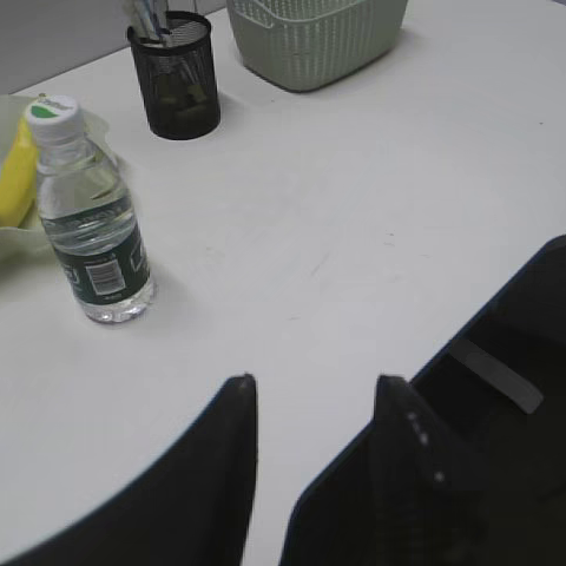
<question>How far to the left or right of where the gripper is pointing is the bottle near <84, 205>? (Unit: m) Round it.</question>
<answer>left by 0.14</answer>
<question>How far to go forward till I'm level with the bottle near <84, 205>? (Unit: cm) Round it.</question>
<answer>25</answer>
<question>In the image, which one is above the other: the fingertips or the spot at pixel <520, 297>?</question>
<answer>the spot at pixel <520, 297></answer>
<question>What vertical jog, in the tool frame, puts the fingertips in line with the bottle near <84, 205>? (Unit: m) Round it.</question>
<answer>down by 0.03</answer>
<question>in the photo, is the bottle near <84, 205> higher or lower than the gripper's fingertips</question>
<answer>higher</answer>
